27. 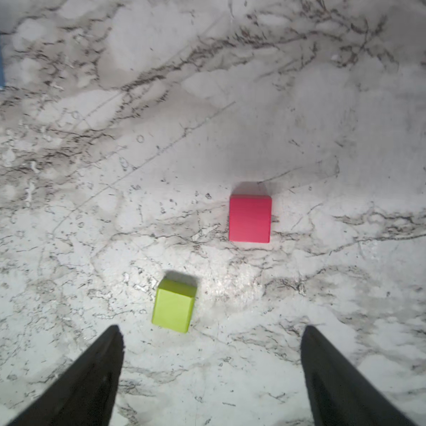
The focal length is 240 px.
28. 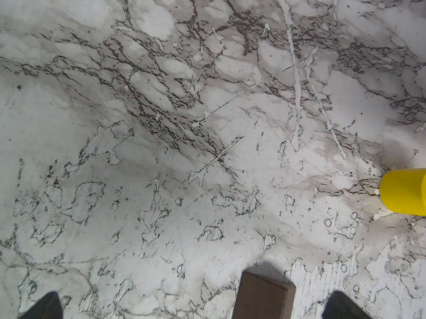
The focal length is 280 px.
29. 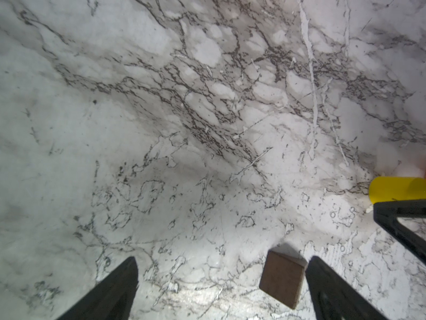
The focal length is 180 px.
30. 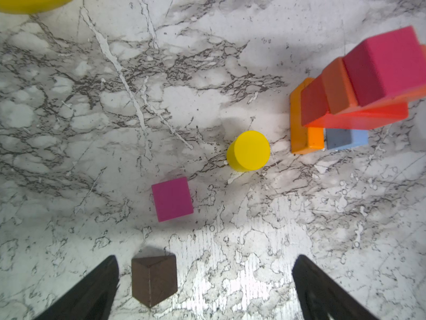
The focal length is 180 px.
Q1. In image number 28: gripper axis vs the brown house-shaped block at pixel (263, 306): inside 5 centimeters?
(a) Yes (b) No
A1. b

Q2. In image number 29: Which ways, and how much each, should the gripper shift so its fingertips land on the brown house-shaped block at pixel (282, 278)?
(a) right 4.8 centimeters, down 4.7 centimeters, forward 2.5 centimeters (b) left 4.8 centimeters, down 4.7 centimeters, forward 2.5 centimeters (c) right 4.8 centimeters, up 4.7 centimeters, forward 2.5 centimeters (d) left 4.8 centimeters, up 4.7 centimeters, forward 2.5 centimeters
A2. a

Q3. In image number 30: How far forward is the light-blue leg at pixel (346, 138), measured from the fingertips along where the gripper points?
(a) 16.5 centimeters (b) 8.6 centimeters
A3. b

